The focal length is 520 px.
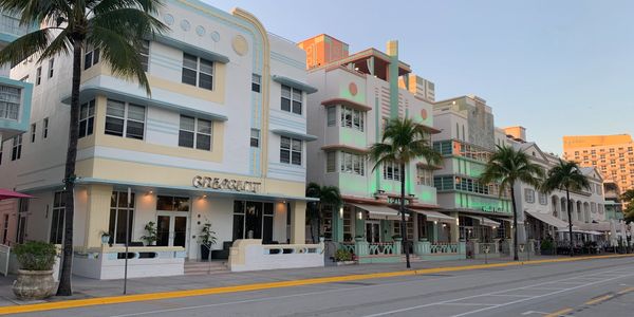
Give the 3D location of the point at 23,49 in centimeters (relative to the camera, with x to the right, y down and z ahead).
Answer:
(-909, -339, 1603)

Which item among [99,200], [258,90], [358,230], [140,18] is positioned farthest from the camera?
[358,230]

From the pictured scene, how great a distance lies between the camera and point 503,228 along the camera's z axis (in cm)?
5291

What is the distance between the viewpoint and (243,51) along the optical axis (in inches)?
1107

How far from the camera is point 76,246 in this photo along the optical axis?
2161 cm

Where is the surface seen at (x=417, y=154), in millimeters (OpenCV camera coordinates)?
(5670, -208, 29062)

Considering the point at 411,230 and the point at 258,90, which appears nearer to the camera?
the point at 258,90

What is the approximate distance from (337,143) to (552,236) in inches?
1613

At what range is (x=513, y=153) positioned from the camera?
40.8 meters

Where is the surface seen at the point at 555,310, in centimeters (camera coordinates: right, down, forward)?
(563, 358, 1221)

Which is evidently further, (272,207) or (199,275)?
(272,207)

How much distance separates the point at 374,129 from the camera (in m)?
36.4

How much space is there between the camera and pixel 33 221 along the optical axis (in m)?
27.0

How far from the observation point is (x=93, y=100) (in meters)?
22.9

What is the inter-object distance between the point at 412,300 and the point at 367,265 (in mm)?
15576

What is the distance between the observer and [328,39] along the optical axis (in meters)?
43.0

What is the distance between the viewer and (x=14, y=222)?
29.5 meters

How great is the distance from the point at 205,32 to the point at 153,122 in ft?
18.2

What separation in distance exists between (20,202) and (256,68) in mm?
15333

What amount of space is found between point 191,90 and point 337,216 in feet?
41.5

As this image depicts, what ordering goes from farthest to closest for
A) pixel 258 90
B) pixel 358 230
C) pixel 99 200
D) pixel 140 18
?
pixel 358 230
pixel 258 90
pixel 99 200
pixel 140 18

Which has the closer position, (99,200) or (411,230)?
(99,200)

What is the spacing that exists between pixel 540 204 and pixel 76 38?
5407 centimetres
